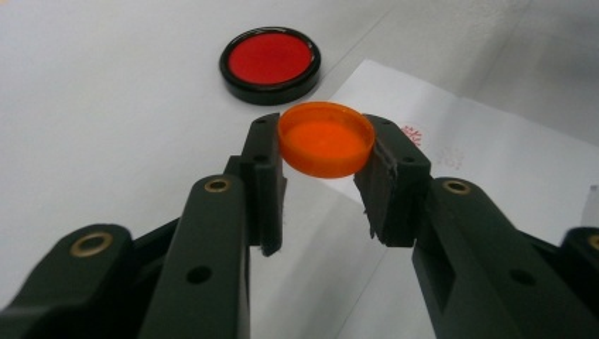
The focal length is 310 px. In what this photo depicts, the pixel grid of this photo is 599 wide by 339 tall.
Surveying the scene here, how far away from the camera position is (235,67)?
20.3cm

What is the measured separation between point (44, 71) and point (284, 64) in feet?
0.588

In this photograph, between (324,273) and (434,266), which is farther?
(324,273)

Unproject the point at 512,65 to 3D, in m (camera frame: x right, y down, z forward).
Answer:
(0.151, -0.074, 0.216)

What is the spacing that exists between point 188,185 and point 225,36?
138 mm

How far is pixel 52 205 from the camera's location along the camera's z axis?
0.162m

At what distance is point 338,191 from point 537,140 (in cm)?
12.3

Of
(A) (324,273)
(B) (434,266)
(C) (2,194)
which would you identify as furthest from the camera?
(C) (2,194)

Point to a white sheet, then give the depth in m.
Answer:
(486,163), 0.171 m

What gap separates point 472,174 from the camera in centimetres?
16.7

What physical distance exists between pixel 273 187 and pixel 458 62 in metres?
0.206

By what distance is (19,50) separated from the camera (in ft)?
0.785

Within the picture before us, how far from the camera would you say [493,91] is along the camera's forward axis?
20.2 centimetres

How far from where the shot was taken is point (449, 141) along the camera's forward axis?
180mm

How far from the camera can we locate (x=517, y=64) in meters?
0.217

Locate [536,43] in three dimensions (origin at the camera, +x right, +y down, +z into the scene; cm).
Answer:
(17.8, -9.6, 22.9)

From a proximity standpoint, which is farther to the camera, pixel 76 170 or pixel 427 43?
pixel 427 43

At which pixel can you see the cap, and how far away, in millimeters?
[327, 139], 75 millimeters

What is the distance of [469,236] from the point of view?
0.051m
